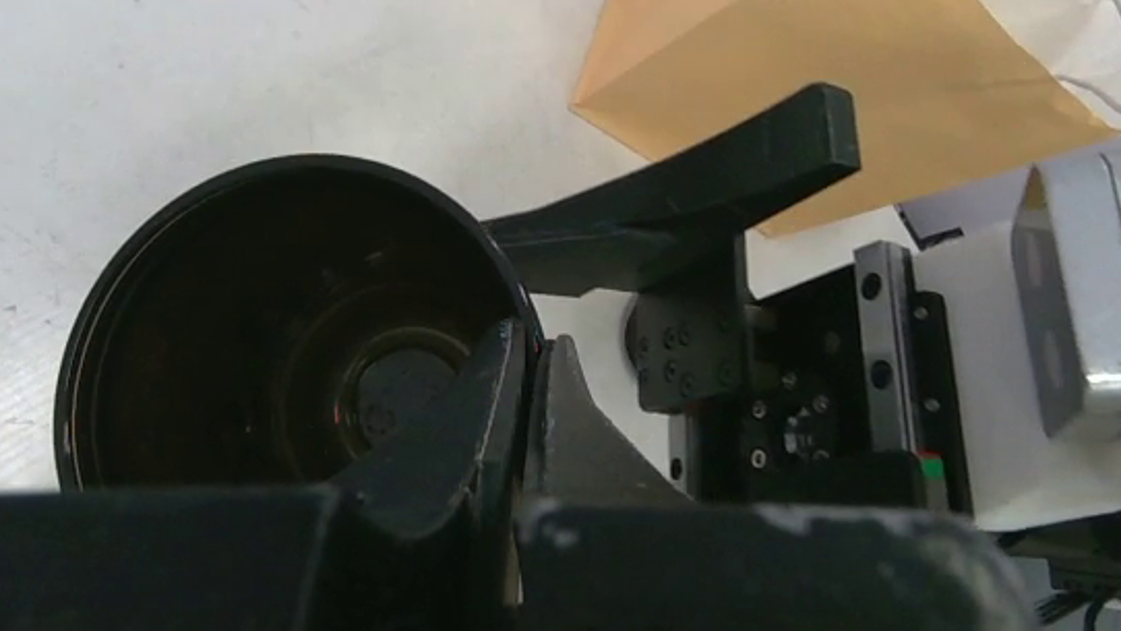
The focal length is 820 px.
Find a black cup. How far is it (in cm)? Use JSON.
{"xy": [307, 296], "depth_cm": 20.1}
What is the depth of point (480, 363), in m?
0.122
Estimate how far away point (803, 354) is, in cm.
21.1
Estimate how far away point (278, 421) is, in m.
0.205
